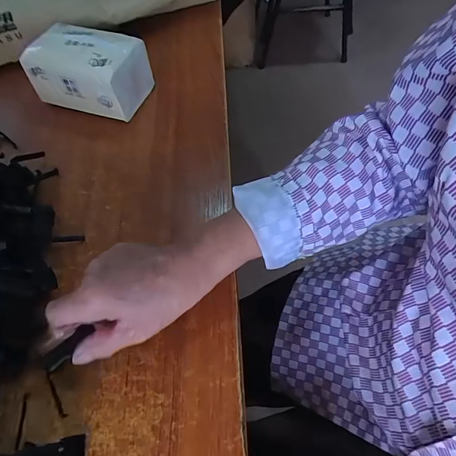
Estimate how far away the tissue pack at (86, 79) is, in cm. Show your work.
Edges: (21, 54), (154, 85)
True span ≈ 17.9 cm
Apparent span = sqrt((154 - 21)^2 + (85 - 54)^2) = 137 px
Focal length ≈ 350 px
Distance from the camera = focal length * true span / apparent span = 350 * 17.9 / 137 = 45.7 cm
